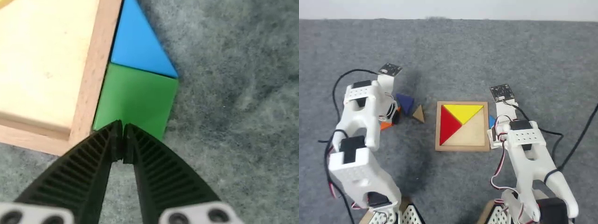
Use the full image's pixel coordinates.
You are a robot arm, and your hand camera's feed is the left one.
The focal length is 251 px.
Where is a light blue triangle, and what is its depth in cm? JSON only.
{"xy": [138, 39], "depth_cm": 12.0}
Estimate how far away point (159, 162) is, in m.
0.097
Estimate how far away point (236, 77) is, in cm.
13.3
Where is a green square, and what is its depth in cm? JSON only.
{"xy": [137, 100], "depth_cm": 12.5}
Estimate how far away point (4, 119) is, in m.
0.133
